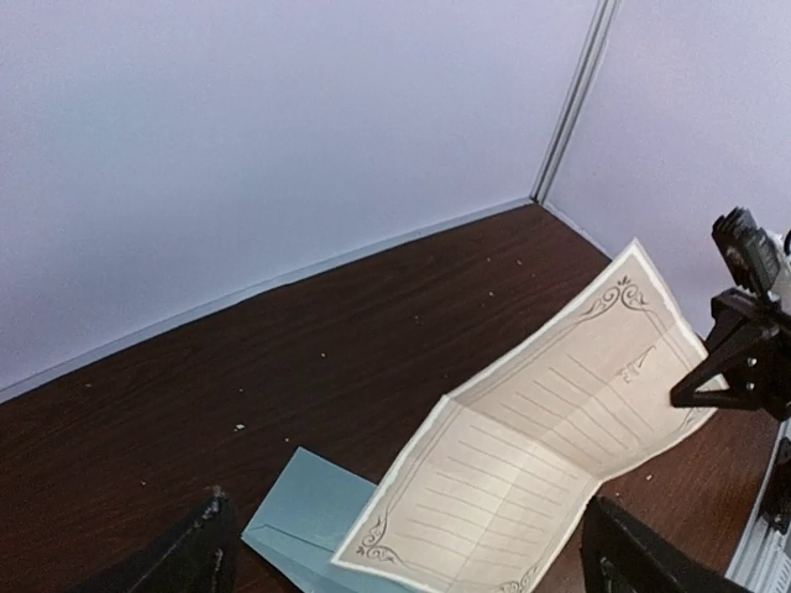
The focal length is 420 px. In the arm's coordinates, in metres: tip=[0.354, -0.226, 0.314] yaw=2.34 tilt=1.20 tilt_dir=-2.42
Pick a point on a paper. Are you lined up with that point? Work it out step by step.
Paper: at (496, 460)
Going straight down, the gripper lands: below the image
Gap right in the image ≈ 0.074 m
Gap up in the image ≈ 0.081 m
Image right, in the arm's axes = (cos(yaw), sin(yaw)) = (cos(2.34), sin(2.34)) = (-0.696, 0.718)
Image up, in the arm's axes = (-sin(yaw), cos(yaw)) = (-0.718, -0.696)
Move = gap right × image right + gap up × image up = 0.074 × (-0.696, 0.718) + 0.081 × (-0.718, -0.696) = (-0.110, -0.003) m
Target = tip + move = (0.354, -0.226) + (-0.110, -0.003) = (0.244, -0.229) m
Length of the move = √((-0.110)² + (-0.003)²) = 0.110 m
Lined up (within 0.02 m)? 0.110 ≥ 0.02, so no
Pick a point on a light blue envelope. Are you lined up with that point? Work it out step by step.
Light blue envelope: at (305, 515)
Going straight down, the gripper lands: below the image
Gap right in the image ≈ -0.060 m
Gap up in the image ≈ 0.083 m
Image right, in the arm's axes = (cos(yaw), sin(yaw)) = (cos(2.34), sin(2.34)) = (-0.696, 0.718)
Image up, in the arm's axes = (-sin(yaw), cos(yaw)) = (-0.718, -0.696)
Move = gap right × image right + gap up × image up = -0.060 × (-0.696, 0.718) + 0.083 × (-0.718, -0.696) = (-0.018, -0.101) m
Target = tip + move = (0.354, -0.226) + (-0.018, -0.101) = (0.336, -0.327) m
Length of the move = √((-0.018)² + (-0.101)²) = 0.103 m
Lined up (within 0.02 m)? 0.103 ≥ 0.02, so no
